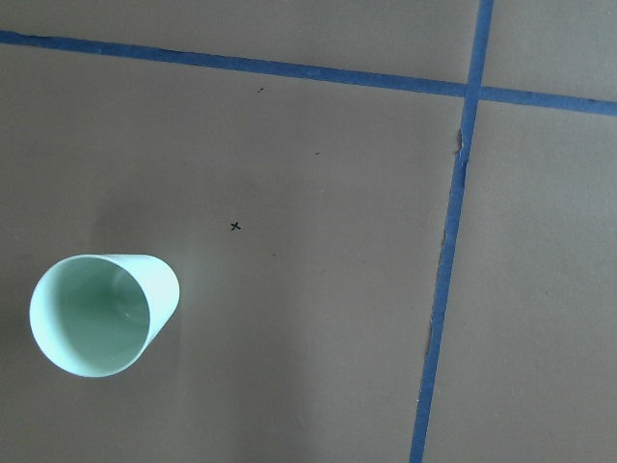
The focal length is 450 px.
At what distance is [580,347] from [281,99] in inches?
11.76

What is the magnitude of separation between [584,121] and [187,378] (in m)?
0.36

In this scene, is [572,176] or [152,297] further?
[572,176]

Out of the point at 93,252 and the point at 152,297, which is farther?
the point at 93,252

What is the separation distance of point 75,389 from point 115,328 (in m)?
0.08

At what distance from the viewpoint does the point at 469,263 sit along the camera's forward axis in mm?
342

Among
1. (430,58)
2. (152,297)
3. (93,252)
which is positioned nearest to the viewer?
(152,297)

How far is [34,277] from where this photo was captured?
1.176ft

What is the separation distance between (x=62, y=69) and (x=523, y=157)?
1.183ft

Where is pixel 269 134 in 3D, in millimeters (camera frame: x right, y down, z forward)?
(-31, -73, 343)

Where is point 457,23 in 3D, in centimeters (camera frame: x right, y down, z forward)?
(11.0, -15.3, 33.1)

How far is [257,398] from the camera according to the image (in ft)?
1.17

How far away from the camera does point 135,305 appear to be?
35.2cm

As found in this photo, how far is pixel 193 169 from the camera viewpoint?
34.7 cm

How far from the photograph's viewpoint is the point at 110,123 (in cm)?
34.8

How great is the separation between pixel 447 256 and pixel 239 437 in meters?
0.22

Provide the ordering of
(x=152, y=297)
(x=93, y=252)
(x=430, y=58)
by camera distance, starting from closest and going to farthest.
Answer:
(x=152, y=297) < (x=430, y=58) < (x=93, y=252)

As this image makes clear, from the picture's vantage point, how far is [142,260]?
0.31m

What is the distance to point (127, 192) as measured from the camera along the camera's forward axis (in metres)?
0.35

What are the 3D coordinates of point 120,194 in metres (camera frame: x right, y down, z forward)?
(-0.149, -0.028, 0.351)

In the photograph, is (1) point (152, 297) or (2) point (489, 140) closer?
(1) point (152, 297)

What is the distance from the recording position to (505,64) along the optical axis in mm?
331

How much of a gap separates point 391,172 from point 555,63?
14.4 centimetres
